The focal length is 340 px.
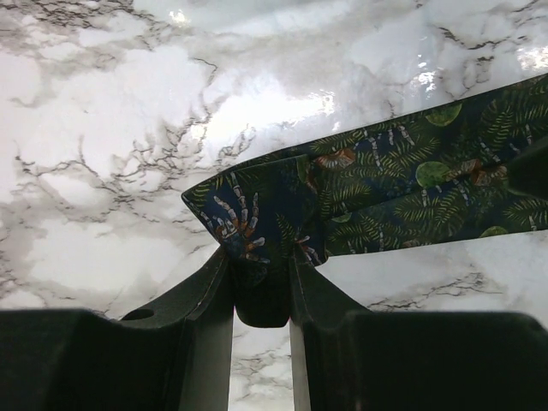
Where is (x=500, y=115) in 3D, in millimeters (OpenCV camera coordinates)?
(107, -45, 158)

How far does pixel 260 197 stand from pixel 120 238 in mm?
148

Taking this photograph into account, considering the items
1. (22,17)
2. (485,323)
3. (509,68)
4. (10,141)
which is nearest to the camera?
(485,323)

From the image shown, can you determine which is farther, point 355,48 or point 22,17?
point 22,17

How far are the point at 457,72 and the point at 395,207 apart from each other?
7.3 cm

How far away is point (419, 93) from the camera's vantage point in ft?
0.56

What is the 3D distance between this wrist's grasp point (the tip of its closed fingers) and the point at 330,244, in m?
0.06

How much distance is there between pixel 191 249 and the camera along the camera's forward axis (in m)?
0.22

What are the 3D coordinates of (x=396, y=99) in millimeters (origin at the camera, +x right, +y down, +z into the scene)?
(62, -57, 173)

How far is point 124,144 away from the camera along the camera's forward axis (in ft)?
0.69

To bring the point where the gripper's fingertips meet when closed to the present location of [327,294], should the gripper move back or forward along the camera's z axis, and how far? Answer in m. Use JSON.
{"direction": "back", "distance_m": 0.061}

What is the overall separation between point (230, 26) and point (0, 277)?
25.7 centimetres

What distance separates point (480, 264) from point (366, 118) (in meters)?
0.10

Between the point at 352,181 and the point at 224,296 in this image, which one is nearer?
the point at 224,296

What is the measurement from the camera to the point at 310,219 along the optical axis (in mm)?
157

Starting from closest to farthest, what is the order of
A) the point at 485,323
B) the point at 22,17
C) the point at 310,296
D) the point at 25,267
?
the point at 485,323 → the point at 310,296 → the point at 22,17 → the point at 25,267

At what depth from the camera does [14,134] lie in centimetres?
22.9

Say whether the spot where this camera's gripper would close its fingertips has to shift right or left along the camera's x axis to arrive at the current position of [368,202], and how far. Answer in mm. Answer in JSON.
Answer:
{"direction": "right", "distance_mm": 56}

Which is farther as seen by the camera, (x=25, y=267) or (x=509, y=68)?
(x=25, y=267)

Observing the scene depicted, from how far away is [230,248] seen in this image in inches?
4.63

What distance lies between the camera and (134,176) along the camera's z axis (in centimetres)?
21.5

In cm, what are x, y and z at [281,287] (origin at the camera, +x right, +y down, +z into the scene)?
(0.2, 2.8, 12.1)

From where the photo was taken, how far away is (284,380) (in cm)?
22.3

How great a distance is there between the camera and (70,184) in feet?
0.74

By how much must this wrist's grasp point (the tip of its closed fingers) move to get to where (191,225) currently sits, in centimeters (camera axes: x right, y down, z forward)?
(-4.8, -0.9, 6.5)

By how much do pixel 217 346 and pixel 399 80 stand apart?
0.15 meters

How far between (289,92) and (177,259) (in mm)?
127
